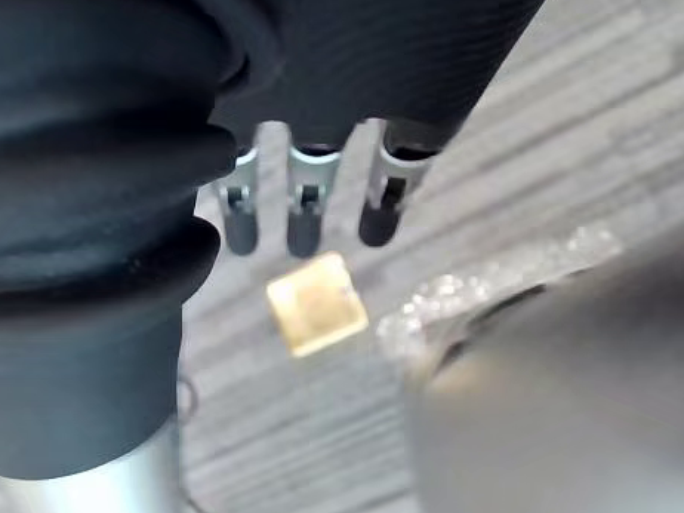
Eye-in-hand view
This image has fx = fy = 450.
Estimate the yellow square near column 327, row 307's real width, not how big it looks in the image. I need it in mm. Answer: Roughly 114 millimetres
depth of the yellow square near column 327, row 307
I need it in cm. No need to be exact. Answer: Roughly 61 centimetres
